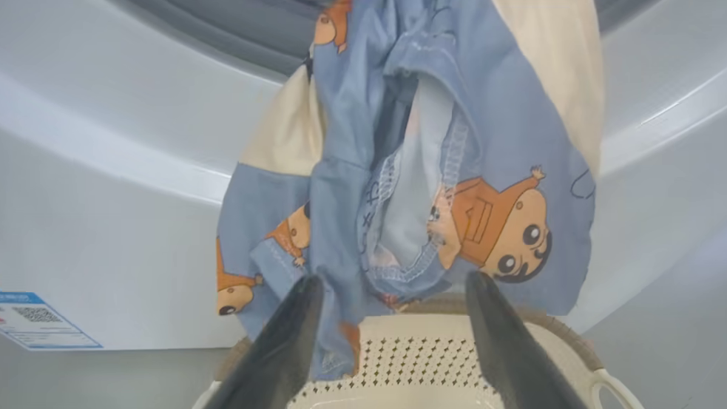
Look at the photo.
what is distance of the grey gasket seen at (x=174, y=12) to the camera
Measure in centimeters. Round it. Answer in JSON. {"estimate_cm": 16}
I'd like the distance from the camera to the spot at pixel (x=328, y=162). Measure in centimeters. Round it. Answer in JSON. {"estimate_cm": 16}
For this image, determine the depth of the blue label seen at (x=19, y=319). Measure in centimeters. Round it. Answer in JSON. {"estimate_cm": 29}
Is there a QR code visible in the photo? Yes, there is a QR code on the sticker at the left.
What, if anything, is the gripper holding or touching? The gripper's fingers are open and do not appear to be holding anything, though the left one overlaps the hanging fabric in view.
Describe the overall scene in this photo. A blue-grey and cream piece of fabric with cartoon characters printed on it hangs from the round opening of a white machine that looks like a washer or dryer. Below it is a cream-coloured basket with small holes, and two dark gripper fingers reach in from the bottom. A blue and white sticker is on the machine at the left.
